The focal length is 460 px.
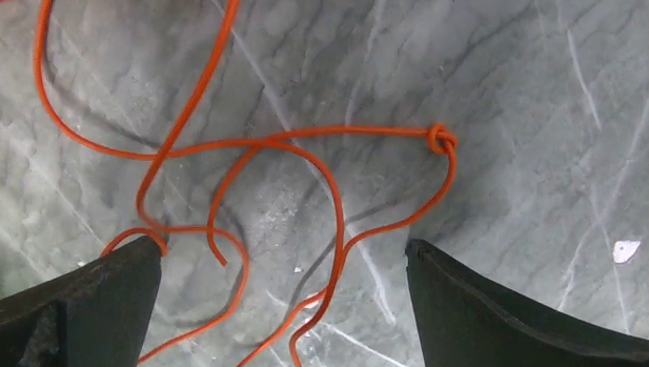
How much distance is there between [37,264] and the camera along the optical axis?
155 mm

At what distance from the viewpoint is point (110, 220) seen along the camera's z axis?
145 mm

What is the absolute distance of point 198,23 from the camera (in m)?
0.11

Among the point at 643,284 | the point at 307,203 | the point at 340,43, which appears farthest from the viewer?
the point at 643,284

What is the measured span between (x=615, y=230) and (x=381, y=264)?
7.6cm

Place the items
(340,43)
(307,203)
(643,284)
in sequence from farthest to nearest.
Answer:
(643,284), (307,203), (340,43)

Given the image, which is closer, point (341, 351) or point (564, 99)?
point (564, 99)

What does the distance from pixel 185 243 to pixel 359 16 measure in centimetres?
9.0

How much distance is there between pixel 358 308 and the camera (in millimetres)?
168

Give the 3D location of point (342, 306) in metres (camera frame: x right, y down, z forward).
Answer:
(0.006, 0.045, 0.167)

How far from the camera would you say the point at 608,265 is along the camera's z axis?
0.521 feet

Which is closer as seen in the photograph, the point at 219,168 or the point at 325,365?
the point at 219,168

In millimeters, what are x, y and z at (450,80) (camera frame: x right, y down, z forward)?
(34, -27, 124)

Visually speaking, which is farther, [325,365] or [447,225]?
[325,365]

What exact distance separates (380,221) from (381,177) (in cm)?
1.6

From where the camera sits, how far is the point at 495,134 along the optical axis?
0.13 m

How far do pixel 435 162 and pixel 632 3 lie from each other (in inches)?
2.39

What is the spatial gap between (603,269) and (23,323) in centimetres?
16.9

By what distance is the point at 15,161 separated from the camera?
134mm

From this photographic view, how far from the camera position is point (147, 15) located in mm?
113

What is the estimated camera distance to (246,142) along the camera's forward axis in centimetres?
13.1

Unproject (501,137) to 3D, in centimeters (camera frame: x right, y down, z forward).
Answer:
(5.0, -1.3, 13.3)
